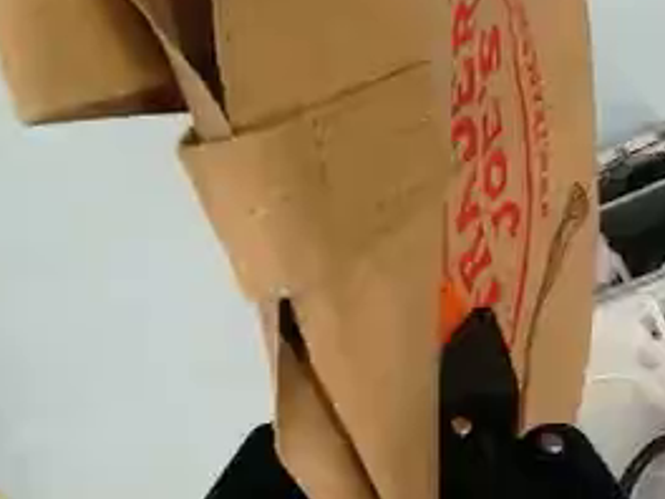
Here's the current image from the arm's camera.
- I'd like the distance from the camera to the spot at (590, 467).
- Roughly 0.116 meters from the viewpoint.
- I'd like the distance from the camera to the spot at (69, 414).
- Roughly 1.618 meters from the viewpoint.
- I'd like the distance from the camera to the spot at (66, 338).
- Roughly 1.526 meters from the viewpoint.
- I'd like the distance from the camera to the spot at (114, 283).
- Roughly 1.434 meters from the viewpoint.
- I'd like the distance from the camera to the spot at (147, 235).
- Roughly 1.368 meters from the viewpoint.
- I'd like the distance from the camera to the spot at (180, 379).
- Roughly 1.502 meters from the viewpoint.
